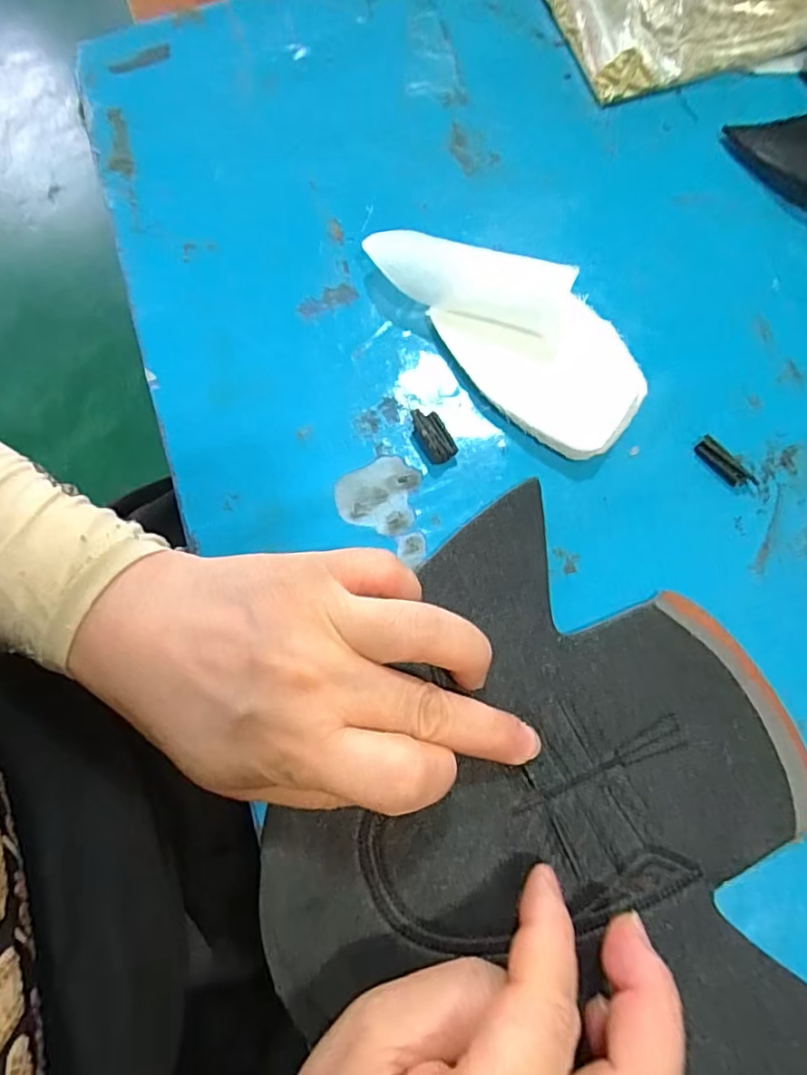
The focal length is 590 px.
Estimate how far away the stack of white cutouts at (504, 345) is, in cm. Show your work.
Edge pixels: (396, 230), (587, 460)
True size ≈ 12.9 cm
Apparent size = √((587 - 396)² + (460 - 230)²) = 299 px
Depth = focal length · true size / apparent size = 590 · 12.9 / 299 = 25.5 cm
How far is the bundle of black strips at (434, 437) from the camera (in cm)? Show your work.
Edge pixels: (414, 409), (447, 464)
True size ≈ 2.7 cm
Apparent size = √((447 - 414)² + (464 - 409)²) = 64 px
Depth = focal length · true size / apparent size = 590 · 2.7 / 64 = 24.9 cm
